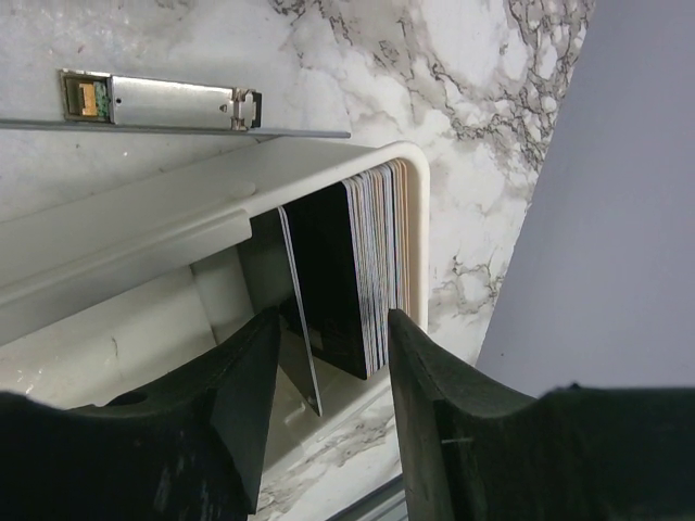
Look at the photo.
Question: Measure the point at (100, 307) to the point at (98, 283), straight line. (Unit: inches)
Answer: Approximately 2.8in

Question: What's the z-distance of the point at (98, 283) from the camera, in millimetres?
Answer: Approximately 84mm

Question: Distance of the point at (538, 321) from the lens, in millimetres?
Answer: Approximately 372mm

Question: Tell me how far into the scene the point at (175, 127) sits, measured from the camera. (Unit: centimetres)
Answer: Approximately 14.1cm

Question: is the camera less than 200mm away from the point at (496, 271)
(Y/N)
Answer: N

